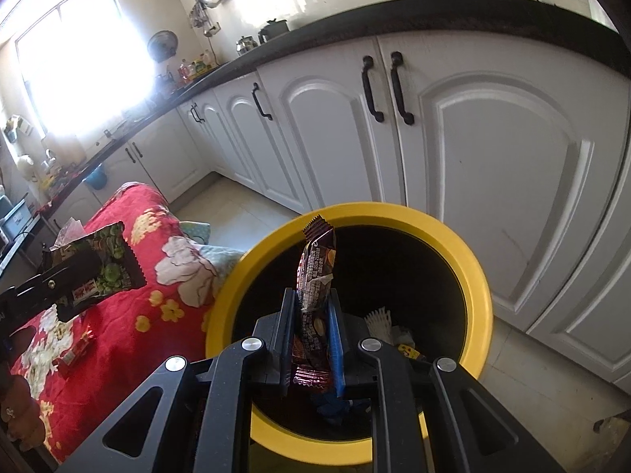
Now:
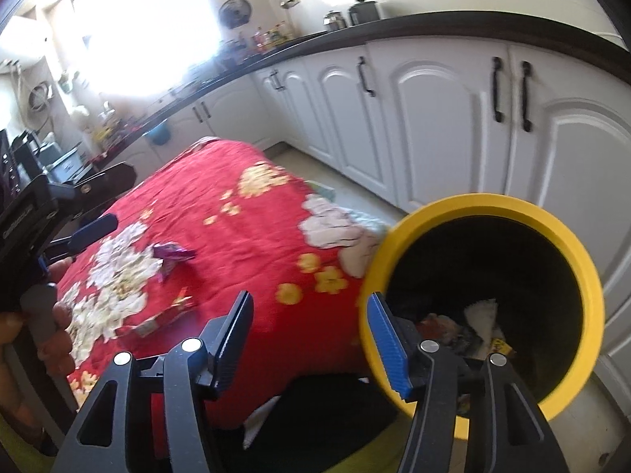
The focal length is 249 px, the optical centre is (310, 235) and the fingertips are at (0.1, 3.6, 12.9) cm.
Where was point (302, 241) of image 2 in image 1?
[155, 280]
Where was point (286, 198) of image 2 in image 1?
[153, 244]
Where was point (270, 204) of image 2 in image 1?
[142, 251]
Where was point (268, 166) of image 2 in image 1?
[152, 213]
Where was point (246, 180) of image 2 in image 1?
[135, 228]
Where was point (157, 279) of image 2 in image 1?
[78, 320]
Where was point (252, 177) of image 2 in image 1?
[138, 226]
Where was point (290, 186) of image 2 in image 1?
[158, 231]
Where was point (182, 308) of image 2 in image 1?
[86, 340]
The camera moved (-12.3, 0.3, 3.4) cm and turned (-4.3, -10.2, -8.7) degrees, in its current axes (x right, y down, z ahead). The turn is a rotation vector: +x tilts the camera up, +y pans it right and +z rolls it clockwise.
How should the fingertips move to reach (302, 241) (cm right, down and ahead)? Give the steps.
In image 1: (155, 280)
Lens distortion: too large to triangulate
Estimated depth ≈ 22.0 cm
Right of the camera = (x - centre x) · depth / focal length = (302 - 310) · 22.0 / 249 = -0.7 cm
Down from the camera = (y - centre y) · depth / focal length = (241 - 235) · 22.0 / 249 = 0.5 cm
Offset = (right, down, depth) - fingertips = (-0.7, 0.5, 22.0) - (0.1, 3.6, 12.9) = (-0.8, -3.1, 9.1) cm
Would closing now pinch that exact spot? no
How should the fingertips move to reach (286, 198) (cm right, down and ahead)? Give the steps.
In image 1: (153, 244)
Lens distortion: too large to triangulate
Estimated depth ≈ 27.0 cm
Right of the camera = (x - centre x) · depth / focal length = (286 - 310) · 27.0 / 249 = -2.6 cm
Down from the camera = (y - centre y) · depth / focal length = (198 - 235) · 27.0 / 249 = -4.0 cm
Offset = (right, down, depth) - fingertips = (-2.6, -4.0, 27.0) - (0.1, 3.6, 12.9) = (-2.7, -7.6, 14.1) cm
Would closing now pinch that exact spot? no
